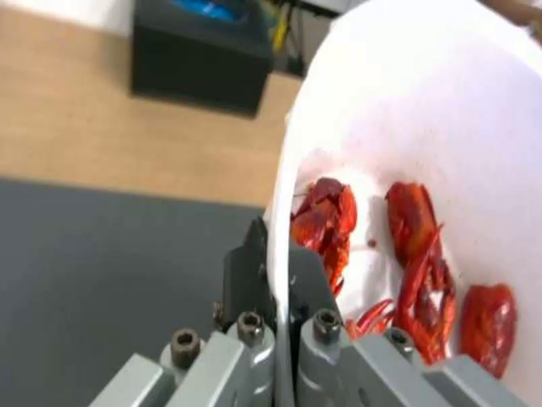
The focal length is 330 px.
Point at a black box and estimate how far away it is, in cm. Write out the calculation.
Position in the image: (193, 58)
Opposite edges: (131, 55), (272, 58)
Span in pixels = √((272 − 131)² + (58 − 55)²) = 141 px
Real span ≈ 19.9 cm
Distance from the camera = focal length × real span ÷ span in pixels = 330 × 19.9 ÷ 141 = 46.6 cm
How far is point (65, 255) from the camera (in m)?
0.348
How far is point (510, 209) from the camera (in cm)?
20.2
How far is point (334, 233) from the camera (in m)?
0.200
